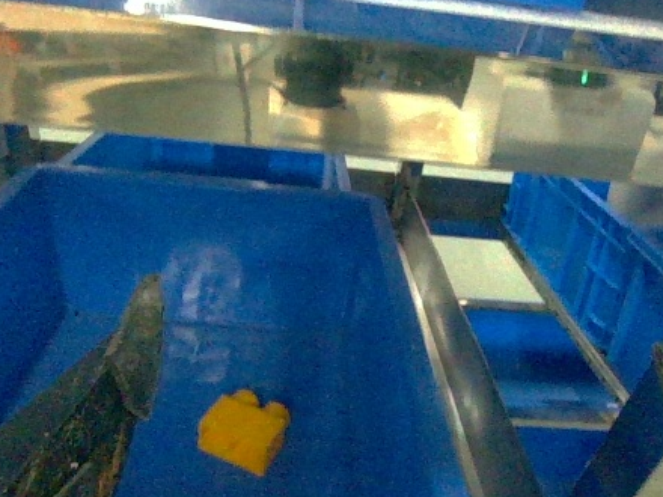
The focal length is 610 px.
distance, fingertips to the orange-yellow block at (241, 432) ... 445 millimeters
